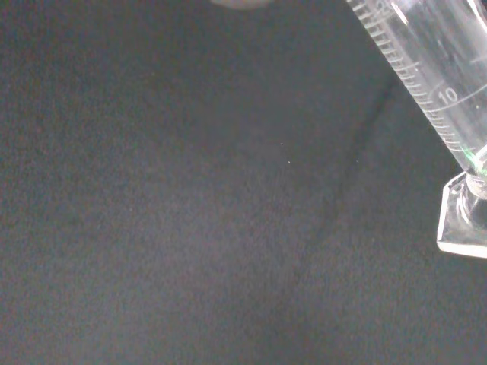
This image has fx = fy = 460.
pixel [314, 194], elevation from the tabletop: 0.0 cm.
